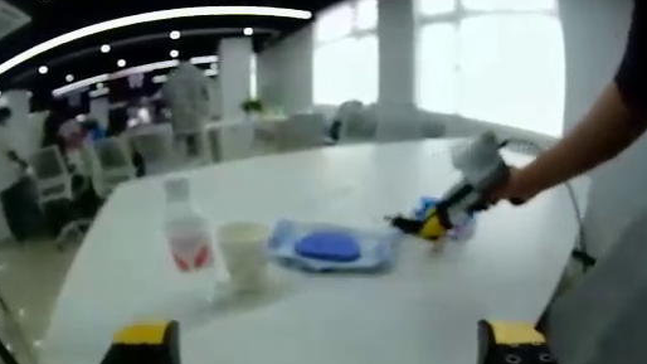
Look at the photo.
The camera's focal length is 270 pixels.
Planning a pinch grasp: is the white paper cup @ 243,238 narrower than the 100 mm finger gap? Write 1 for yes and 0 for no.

1

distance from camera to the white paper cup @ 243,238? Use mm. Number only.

335

